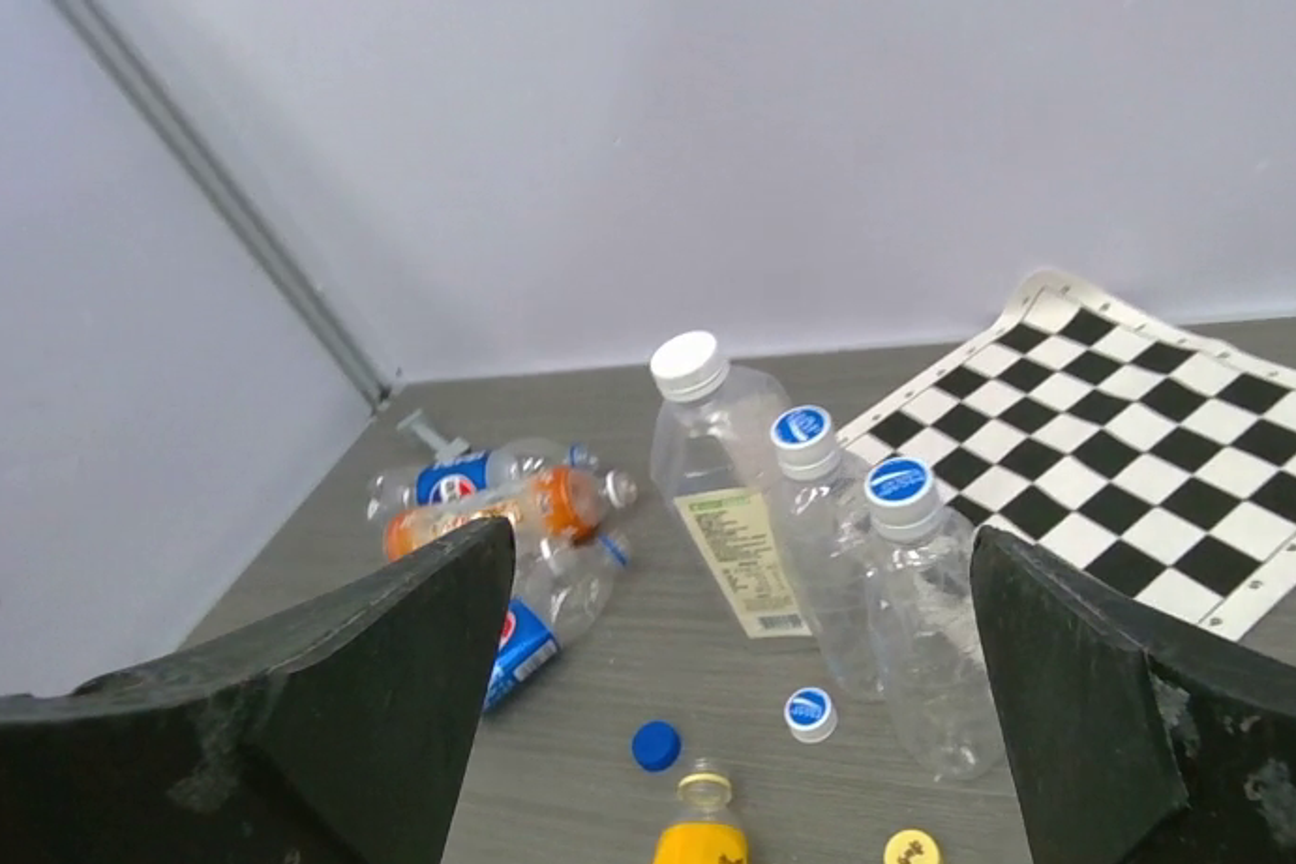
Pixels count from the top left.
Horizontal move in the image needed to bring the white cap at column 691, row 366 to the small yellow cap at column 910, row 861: right.
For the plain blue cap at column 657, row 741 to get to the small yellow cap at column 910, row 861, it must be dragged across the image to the right.
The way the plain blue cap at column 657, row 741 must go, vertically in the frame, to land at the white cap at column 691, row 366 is up.
